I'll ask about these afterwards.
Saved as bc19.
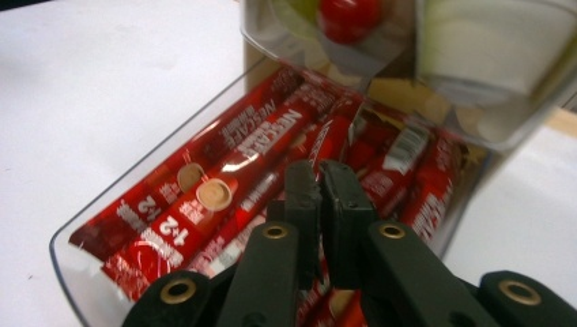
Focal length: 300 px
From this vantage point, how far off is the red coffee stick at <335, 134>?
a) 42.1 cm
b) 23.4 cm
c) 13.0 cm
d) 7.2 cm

c

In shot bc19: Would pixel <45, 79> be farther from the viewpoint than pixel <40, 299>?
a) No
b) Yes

b

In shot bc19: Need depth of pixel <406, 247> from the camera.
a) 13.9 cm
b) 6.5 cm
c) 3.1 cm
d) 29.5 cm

b

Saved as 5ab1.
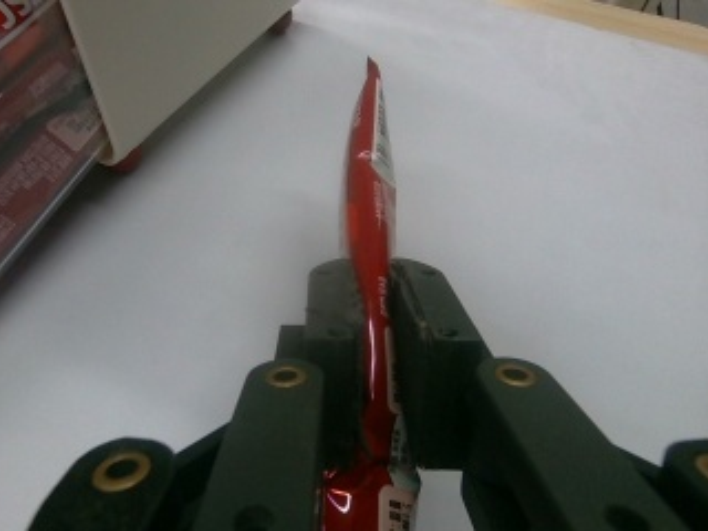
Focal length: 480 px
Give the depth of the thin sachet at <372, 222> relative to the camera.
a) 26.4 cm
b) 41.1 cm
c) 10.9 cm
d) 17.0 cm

c

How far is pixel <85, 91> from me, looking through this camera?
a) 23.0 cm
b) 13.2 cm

b

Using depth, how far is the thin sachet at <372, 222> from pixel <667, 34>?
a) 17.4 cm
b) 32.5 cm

b

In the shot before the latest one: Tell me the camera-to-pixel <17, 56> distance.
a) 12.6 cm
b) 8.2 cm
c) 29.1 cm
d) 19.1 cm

c

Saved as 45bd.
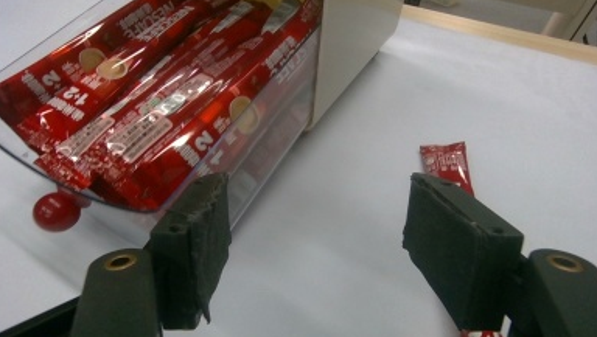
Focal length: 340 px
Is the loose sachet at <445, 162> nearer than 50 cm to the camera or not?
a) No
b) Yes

b

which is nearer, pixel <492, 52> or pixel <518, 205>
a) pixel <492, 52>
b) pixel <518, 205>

b

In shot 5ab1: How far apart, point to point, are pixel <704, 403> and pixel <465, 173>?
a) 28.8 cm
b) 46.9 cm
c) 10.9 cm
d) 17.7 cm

c

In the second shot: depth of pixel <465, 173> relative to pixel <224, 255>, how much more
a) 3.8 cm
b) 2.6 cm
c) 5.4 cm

a

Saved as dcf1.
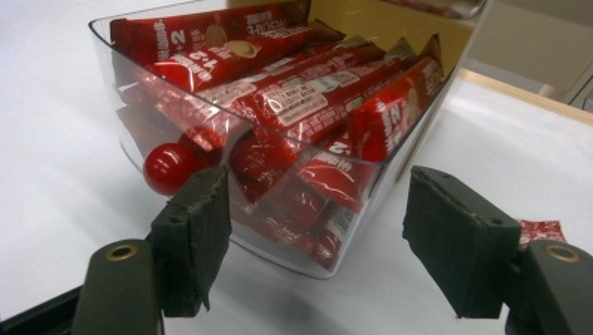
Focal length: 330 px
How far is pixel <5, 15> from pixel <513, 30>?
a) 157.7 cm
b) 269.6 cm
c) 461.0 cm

a

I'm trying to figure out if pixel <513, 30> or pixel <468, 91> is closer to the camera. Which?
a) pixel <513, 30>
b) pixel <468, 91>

b

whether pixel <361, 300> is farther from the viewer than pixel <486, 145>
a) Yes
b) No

b

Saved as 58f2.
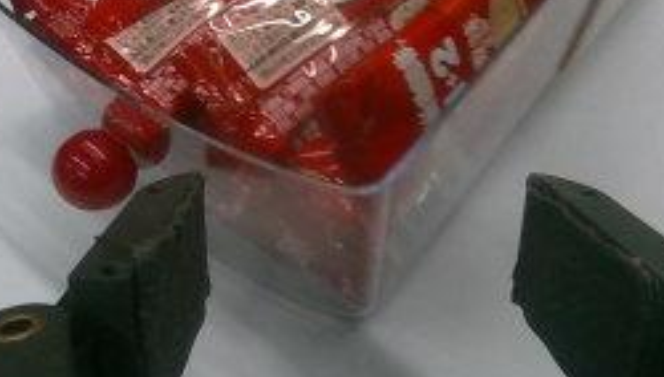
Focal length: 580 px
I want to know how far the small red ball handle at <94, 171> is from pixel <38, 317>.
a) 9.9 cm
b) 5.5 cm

b

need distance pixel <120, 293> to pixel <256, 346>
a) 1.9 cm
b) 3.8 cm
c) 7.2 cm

c

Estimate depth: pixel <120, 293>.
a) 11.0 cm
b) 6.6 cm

b

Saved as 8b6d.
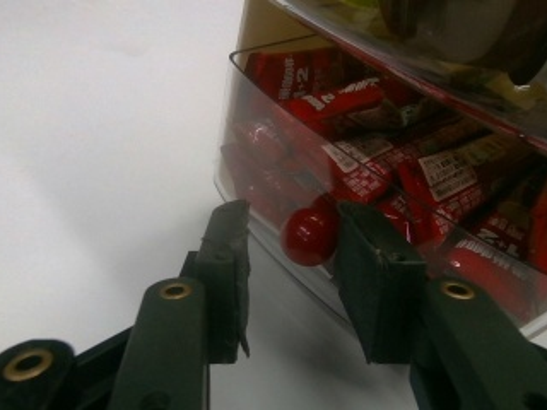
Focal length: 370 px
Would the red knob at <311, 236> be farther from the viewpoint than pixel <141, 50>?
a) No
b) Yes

a

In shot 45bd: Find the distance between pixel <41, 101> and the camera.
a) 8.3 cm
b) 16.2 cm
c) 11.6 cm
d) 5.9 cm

b

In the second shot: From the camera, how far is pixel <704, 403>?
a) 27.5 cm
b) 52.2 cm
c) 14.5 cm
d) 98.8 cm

c

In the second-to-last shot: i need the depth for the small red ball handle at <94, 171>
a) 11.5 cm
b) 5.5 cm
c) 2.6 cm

a

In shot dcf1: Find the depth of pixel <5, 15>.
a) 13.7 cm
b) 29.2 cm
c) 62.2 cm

b

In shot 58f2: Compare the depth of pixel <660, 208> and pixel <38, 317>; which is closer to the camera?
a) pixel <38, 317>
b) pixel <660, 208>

a

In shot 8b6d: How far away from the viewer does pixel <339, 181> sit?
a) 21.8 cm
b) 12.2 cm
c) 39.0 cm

b

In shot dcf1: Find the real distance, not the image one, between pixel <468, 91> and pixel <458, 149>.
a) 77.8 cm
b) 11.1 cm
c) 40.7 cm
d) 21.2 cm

b

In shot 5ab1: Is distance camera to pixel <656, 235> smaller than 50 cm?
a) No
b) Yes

b

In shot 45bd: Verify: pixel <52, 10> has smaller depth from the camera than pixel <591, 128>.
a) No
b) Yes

a

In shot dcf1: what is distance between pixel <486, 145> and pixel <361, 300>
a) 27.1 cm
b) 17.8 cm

b

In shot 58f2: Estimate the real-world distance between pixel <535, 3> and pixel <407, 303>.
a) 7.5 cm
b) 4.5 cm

a

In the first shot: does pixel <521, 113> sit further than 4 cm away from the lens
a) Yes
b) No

a

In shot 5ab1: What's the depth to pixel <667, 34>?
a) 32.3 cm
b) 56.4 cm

a

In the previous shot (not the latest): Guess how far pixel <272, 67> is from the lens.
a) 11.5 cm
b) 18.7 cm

a

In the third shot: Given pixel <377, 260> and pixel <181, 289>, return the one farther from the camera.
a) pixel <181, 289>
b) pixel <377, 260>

b

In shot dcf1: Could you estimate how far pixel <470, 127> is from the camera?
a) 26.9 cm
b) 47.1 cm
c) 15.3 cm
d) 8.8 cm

a

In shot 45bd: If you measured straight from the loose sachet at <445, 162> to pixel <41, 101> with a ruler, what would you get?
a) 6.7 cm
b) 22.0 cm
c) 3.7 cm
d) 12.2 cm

b

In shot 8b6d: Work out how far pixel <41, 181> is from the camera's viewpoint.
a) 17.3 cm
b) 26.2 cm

a

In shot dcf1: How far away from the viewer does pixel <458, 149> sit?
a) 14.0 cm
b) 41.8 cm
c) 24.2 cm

c

